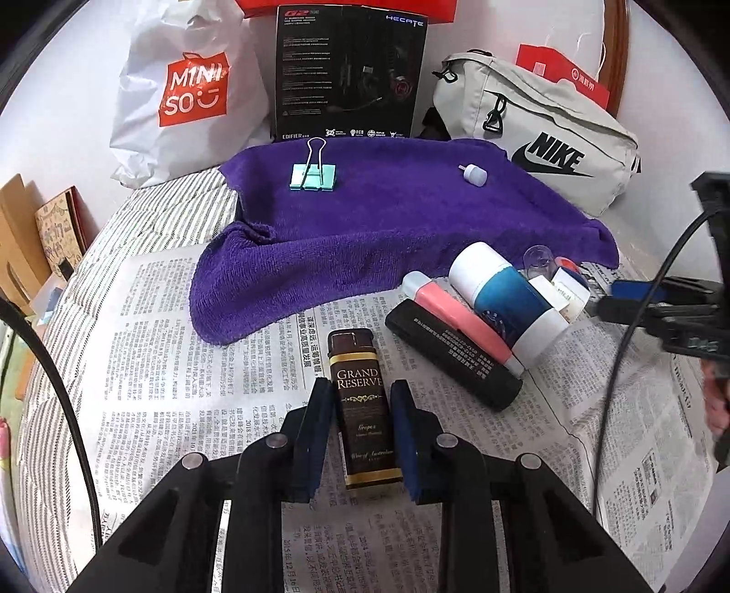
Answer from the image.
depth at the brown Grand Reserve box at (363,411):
113 millimeters
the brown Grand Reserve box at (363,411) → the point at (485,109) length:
421 millimeters
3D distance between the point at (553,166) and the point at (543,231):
253 millimeters
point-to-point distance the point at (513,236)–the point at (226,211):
242 millimeters
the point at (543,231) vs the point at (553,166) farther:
the point at (553,166)
